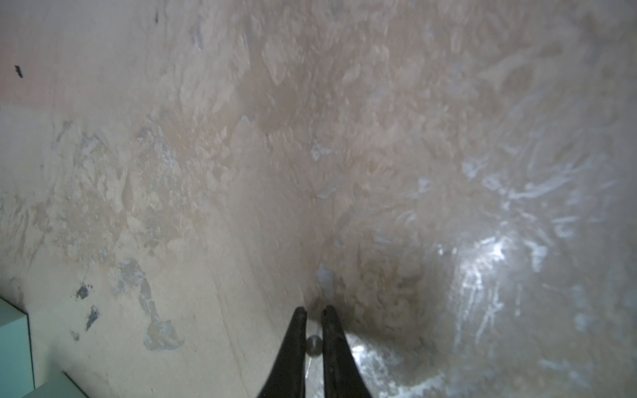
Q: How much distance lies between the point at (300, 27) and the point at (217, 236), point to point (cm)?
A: Roughly 9.5 cm.
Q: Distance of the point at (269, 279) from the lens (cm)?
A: Roughly 10.6 cm.
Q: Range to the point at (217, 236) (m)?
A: That's 0.113 m.
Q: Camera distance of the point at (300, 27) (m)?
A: Roughly 0.089 m.
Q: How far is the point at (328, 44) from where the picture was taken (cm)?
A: 8.6 cm, roughly.
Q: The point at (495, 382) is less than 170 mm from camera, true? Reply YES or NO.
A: YES.
